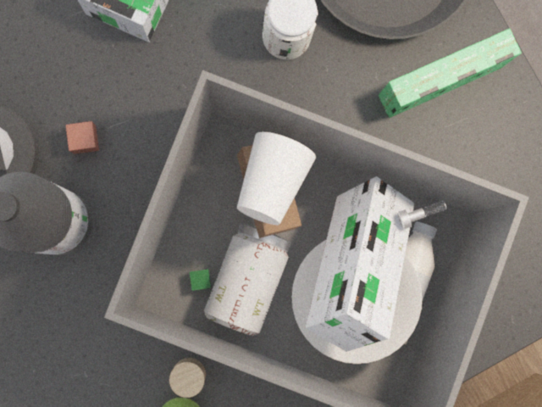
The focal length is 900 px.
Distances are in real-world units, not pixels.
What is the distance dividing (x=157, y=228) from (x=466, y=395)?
4.102 ft

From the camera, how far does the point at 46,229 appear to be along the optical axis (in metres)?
0.98

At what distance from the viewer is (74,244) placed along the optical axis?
1167 mm

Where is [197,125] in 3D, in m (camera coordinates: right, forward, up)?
(-0.092, 1.127, 0.098)

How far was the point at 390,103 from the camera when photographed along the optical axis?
3.961ft

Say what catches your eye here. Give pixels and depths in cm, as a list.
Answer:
- block (82, 137): 120.0 cm
- jar (247, 280): 114.9 cm
- cup (273, 176): 103.8 cm

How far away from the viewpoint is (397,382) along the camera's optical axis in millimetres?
1225

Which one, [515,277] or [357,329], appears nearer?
[357,329]

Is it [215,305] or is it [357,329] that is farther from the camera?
[215,305]

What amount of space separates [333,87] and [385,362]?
385mm

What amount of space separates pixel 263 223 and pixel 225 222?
0.458ft

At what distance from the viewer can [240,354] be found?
1.11 metres

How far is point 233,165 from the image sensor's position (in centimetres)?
123.8

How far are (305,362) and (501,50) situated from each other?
0.49 meters

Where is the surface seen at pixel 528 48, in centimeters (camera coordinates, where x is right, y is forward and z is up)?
(55.5, 194.2, 33.3)

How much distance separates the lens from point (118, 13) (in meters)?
1.16

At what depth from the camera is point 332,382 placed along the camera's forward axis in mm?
1217
